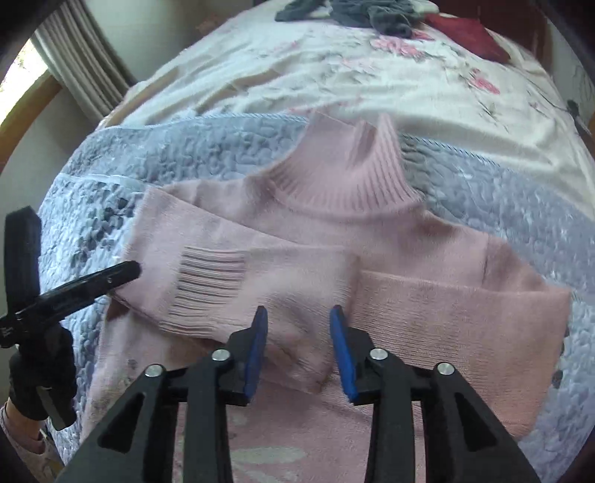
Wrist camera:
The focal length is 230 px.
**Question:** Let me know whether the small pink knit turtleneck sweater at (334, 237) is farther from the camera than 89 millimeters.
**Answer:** Yes

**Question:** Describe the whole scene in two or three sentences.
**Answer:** A pink garment with a ribbed collar is laid out on a bed, with one sleeve folded across its front. Beneath it are a quilted cover and pale floral bedding, with some dark and red cloth items toward the far end. Black gripper fingers with blue tips reach in from the bottom, and another black device held by a gloved hand is at the left.

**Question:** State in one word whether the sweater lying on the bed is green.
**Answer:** Pink

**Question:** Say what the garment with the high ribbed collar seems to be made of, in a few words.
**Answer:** Soft knitted fabric

